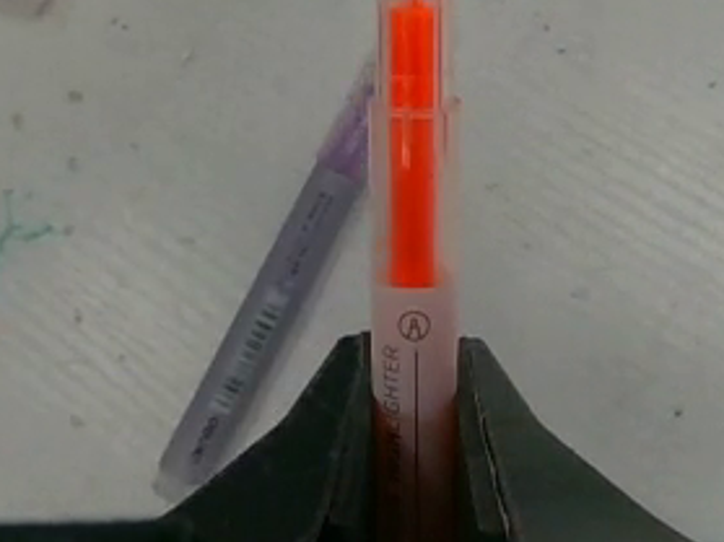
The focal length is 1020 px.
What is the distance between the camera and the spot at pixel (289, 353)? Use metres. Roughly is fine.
approx. 0.23 m

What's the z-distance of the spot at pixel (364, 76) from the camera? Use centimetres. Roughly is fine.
approx. 23 cm

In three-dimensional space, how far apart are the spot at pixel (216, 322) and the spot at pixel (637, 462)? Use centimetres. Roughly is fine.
approx. 10 cm

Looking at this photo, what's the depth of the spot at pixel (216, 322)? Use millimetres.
approx. 236 mm

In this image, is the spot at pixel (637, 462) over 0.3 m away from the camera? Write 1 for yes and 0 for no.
0

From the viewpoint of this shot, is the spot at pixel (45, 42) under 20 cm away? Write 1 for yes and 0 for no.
0

